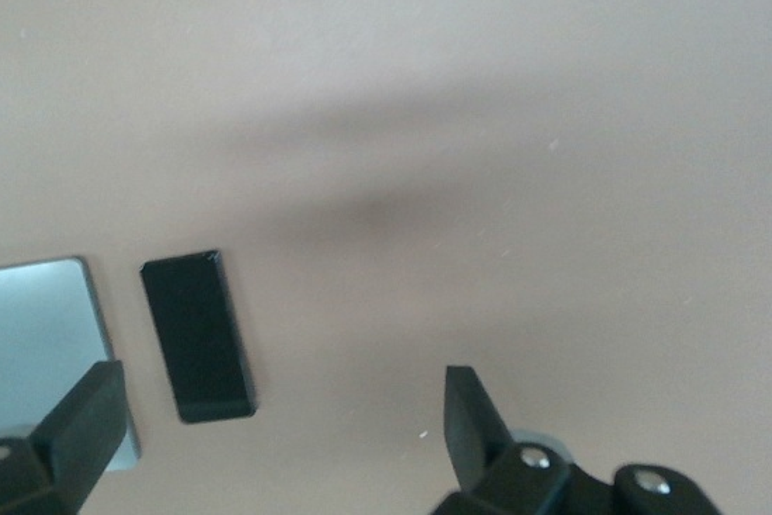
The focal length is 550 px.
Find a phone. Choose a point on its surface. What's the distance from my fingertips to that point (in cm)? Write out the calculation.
Where the fingertips would meet: at (291, 377), depth ≈ 16.4 cm
Phone: at (187, 290), depth ≈ 47.6 cm
Ahead = object depth - fingertip depth = 47.6 - 16.4 = 31.2 cm
Right of the fingertips ≈ -11.1 cm
Down from the fingertips ≈ 3.7 cm
Total distance = sqrt(ahead^2 + right^2 + down^2) = sqrt(31.2^2 + (-11.1)^2 + 3.7^2) = 33.3 cm
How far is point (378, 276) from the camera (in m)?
0.470
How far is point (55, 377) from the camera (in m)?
0.499
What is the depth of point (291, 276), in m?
0.475
